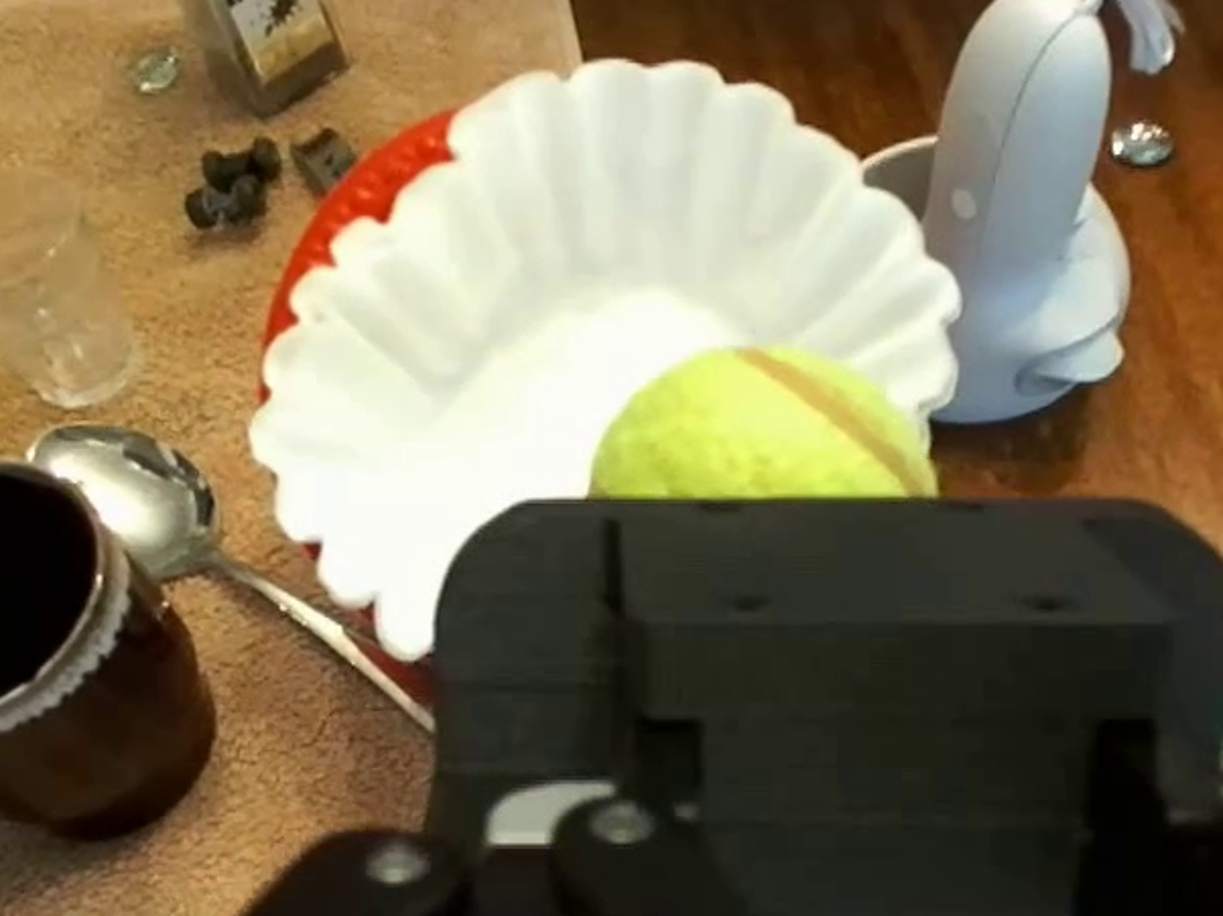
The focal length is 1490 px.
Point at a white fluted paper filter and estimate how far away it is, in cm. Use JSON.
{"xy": [645, 226], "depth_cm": 36.5}
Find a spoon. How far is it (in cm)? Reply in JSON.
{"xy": [147, 490], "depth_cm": 43.7}
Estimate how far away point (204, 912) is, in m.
0.382
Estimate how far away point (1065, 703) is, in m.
0.145
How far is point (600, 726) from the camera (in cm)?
15.9
